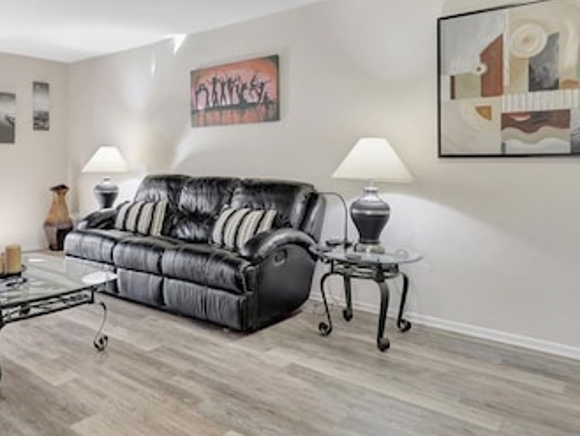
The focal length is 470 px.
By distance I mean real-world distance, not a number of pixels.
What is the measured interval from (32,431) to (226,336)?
1.39 m

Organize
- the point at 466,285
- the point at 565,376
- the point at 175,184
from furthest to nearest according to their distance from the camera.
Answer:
the point at 175,184
the point at 466,285
the point at 565,376

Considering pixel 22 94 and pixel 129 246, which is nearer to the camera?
pixel 129 246

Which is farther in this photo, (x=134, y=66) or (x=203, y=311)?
(x=134, y=66)

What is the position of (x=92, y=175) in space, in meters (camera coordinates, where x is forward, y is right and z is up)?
(5.85, -2.58, 0.55)

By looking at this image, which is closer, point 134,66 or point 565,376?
point 565,376

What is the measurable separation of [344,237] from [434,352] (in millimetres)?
1075

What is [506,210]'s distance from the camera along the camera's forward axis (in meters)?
3.27

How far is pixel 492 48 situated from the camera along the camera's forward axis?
316 cm

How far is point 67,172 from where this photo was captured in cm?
610

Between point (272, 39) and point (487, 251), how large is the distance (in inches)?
94.7

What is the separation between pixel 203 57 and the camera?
4589 mm

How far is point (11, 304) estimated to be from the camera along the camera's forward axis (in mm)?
2418

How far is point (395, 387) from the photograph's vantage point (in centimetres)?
267

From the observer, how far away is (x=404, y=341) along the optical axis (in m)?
3.31

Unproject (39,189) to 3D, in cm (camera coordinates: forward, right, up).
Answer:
(578, -327, 36)

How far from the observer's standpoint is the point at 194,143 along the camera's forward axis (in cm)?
478

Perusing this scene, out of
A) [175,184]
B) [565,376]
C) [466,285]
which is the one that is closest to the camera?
[565,376]

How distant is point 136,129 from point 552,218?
4066 millimetres

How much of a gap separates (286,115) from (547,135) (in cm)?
192

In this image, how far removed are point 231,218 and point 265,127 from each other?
965 millimetres

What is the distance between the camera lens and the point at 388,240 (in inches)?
147

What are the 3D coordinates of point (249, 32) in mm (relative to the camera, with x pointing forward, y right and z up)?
(4249, -389, 1738)
